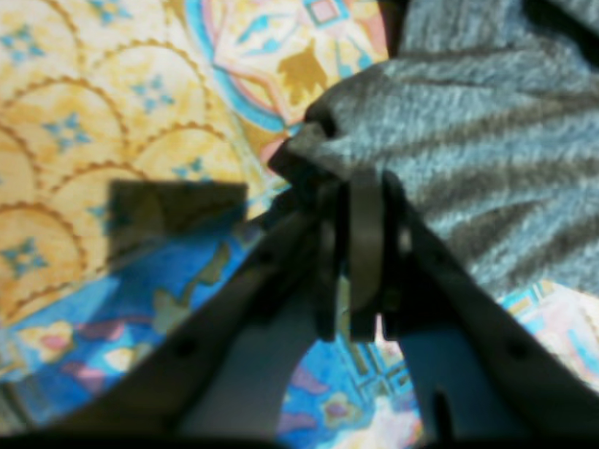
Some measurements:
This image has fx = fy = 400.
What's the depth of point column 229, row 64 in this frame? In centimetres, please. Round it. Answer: about 13 centimetres
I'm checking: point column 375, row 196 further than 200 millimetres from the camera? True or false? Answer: false
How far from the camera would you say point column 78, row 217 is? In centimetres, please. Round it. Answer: about 14 centimetres
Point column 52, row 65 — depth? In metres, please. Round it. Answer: about 0.13 metres
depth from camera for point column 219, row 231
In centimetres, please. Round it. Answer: about 14 centimetres
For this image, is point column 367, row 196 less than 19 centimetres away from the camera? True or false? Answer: true
